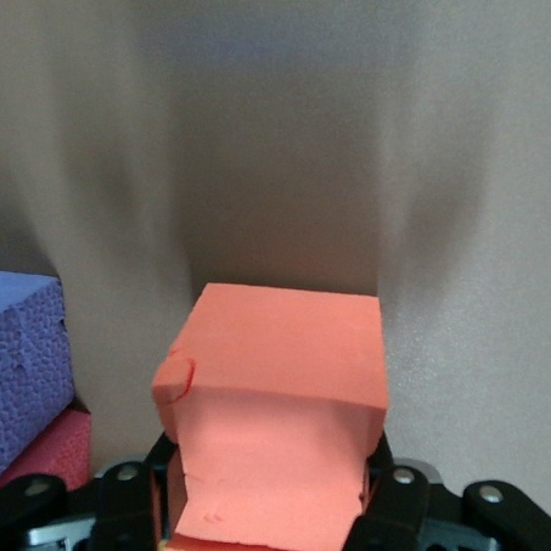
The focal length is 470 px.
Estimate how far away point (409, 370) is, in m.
0.182
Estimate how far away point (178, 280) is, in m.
0.180
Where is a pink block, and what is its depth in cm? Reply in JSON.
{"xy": [58, 453], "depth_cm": 18.9}
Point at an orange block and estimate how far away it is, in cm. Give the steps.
Pixel: (270, 389)
Edge pixels: (158, 409), (381, 429)
Apparent size = √((381 - 158)² + (429 - 409)²) = 224 px
Actual size ≈ 5.8 cm
Distance = focal length × actual size / apparent size = 470 × 5.8 / 224 = 12.2 cm
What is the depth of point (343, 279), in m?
0.172
